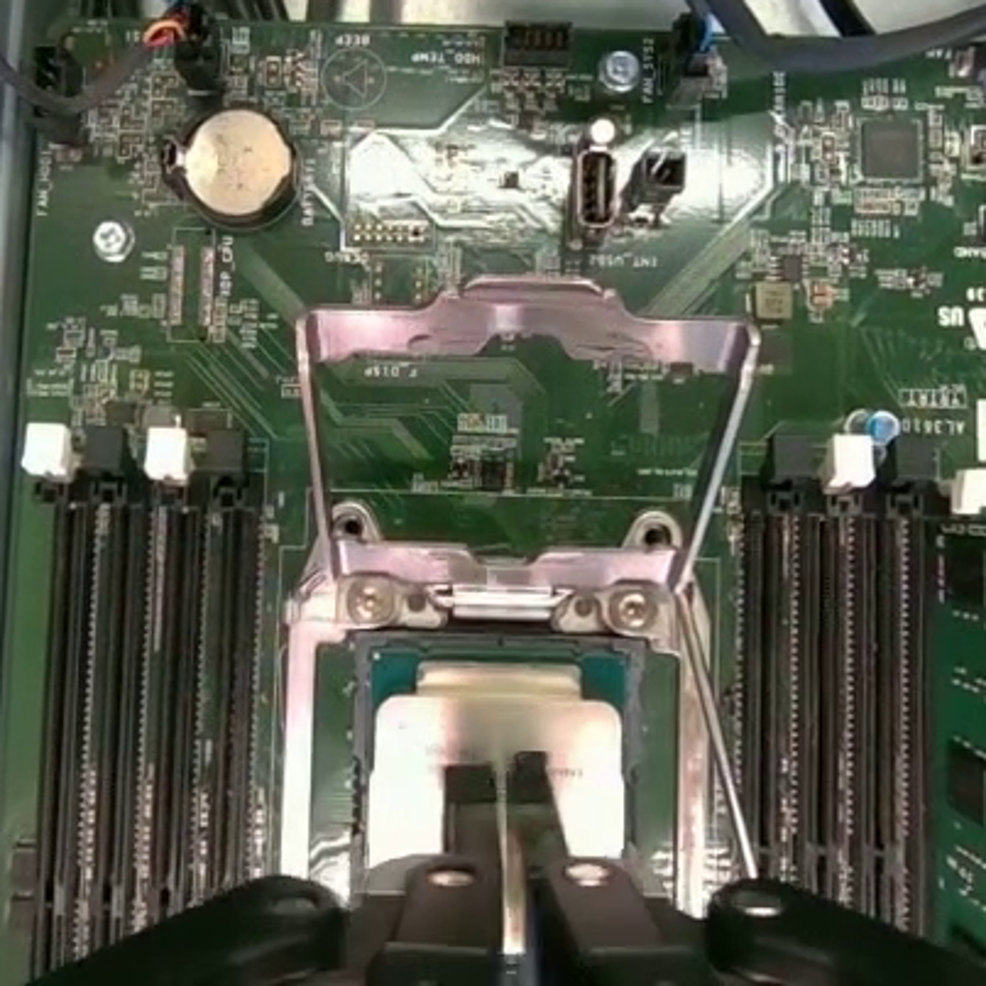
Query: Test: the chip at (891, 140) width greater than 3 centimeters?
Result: no
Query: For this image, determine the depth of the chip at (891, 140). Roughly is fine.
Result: 18 centimeters
